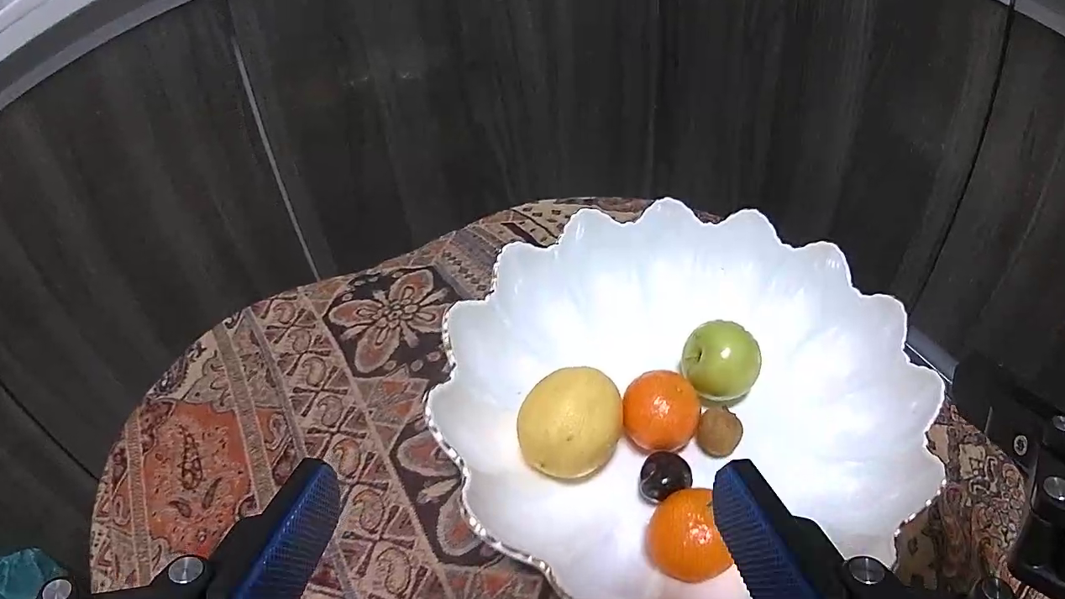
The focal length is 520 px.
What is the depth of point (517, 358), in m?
0.311
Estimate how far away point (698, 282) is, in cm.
35.2
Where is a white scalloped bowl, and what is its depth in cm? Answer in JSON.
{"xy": [826, 291], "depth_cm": 30.3}
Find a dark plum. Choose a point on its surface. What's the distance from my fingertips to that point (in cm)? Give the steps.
Where the fingertips would meet: at (524, 457), depth ≈ 13.1 cm
Dark plum: at (664, 476), depth ≈ 24.9 cm
Ahead = object depth − fingertip depth = 24.9 − 13.1 = 11.8 cm
Right of the fingertips ≈ 7.1 cm
Down from the fingertips ≈ 4.4 cm
Straight-line distance = √(ahead² + right² + down²) = √(11.8² + 7.1² + 4.4²) = 14.5 cm
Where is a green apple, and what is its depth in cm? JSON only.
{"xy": [721, 360], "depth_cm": 27.9}
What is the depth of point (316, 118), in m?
0.406
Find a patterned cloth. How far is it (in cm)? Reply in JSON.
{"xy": [331, 392], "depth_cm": 33.8}
